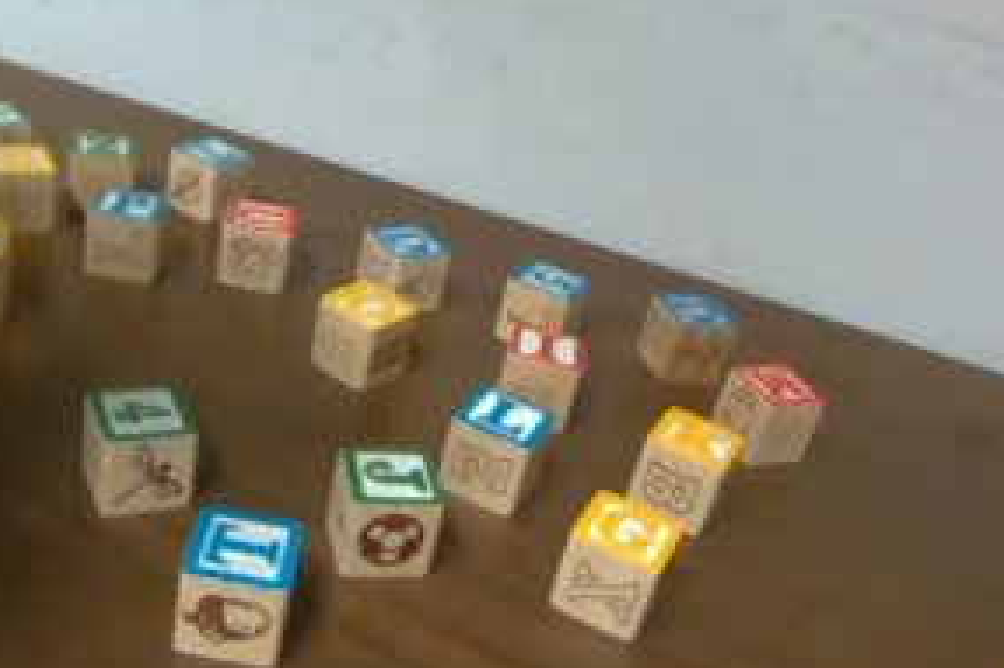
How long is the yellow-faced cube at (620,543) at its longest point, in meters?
0.042 m.
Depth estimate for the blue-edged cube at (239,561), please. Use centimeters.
31.5 cm.
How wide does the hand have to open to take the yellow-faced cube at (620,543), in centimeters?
2.9 cm.
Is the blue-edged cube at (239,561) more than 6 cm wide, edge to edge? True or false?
False.
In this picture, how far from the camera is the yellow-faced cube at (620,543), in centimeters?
35.7 cm.
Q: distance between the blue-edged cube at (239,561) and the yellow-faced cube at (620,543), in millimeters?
121 mm.
